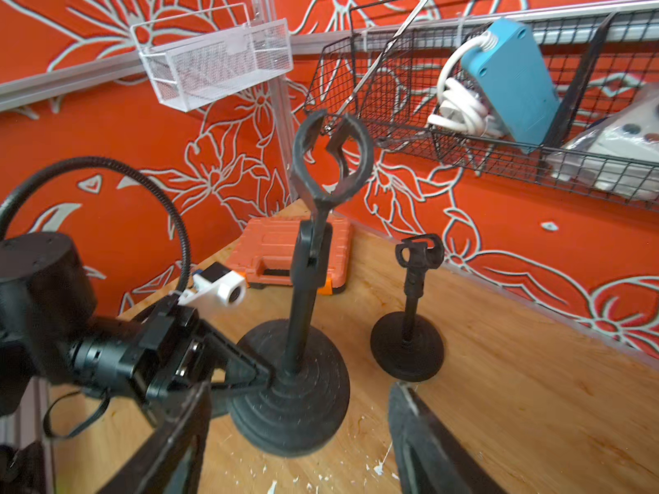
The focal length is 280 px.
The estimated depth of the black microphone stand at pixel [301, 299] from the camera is 0.183 m.
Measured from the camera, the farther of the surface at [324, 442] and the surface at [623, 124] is the surface at [623, 124].
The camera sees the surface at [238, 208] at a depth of 0.782 m.
